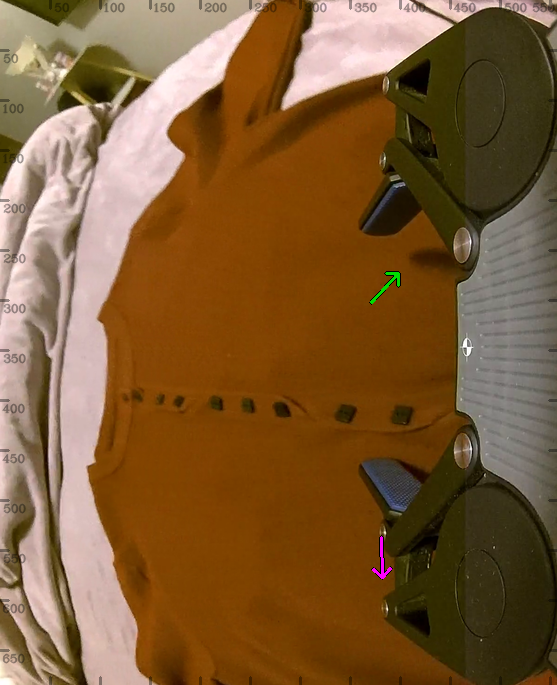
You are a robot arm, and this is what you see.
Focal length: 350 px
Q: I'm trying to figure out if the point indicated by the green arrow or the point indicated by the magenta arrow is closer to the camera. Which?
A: point indicated by the magenta arrow
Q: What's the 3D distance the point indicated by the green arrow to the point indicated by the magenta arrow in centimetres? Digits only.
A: 15.8
